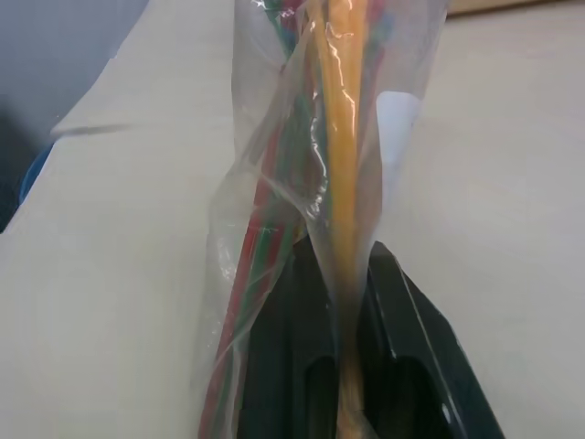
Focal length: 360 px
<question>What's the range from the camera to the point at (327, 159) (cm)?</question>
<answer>7.2 cm</answer>
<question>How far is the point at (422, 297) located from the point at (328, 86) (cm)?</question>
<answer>4.6 cm</answer>
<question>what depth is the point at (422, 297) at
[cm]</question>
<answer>6.7 cm</answer>
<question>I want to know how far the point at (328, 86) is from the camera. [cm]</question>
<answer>7.5 cm</answer>
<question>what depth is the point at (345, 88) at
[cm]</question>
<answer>7.5 cm</answer>
